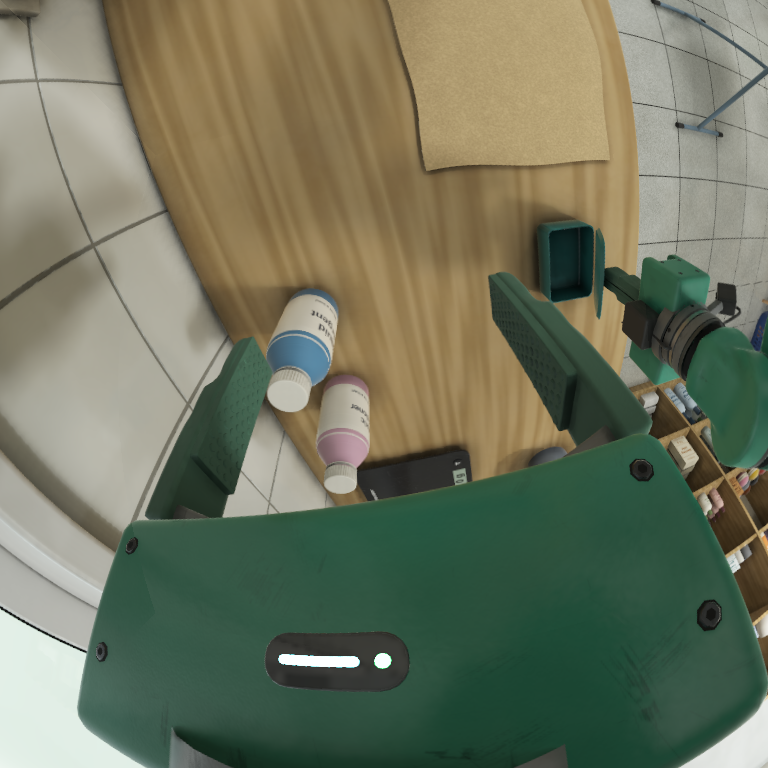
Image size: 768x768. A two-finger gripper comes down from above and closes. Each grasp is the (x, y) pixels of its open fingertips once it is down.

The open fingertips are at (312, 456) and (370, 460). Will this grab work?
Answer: Yes

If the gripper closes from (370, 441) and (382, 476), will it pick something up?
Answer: No

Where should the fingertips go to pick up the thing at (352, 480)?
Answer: [[314, 463], [367, 459]]

